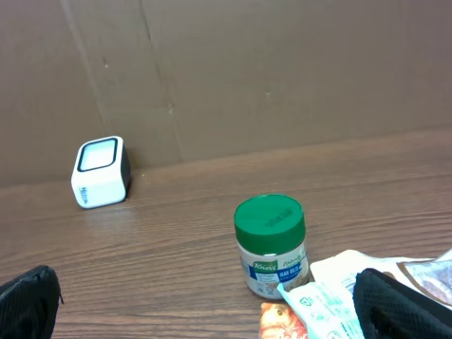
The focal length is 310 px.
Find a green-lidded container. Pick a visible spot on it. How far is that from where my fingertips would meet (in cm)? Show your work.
Where the fingertips would meet: at (208, 282), depth ~ 9.5 cm
Green-lidded container: at (270, 215), depth ~ 28.4 cm
Forward = object depth - fingertip depth = 28.4 - 9.5 = 18.9 cm
Right of the fingertips ~ 5.6 cm
Down from the fingertips ~ 0.7 cm
Distance = sqrt(forward**2 + right**2 + down**2) = sqrt(18.9**2 + 5.6**2 + 0.7**2) = 19.7 cm
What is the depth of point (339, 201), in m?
0.415
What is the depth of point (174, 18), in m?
0.527
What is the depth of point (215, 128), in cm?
60.8
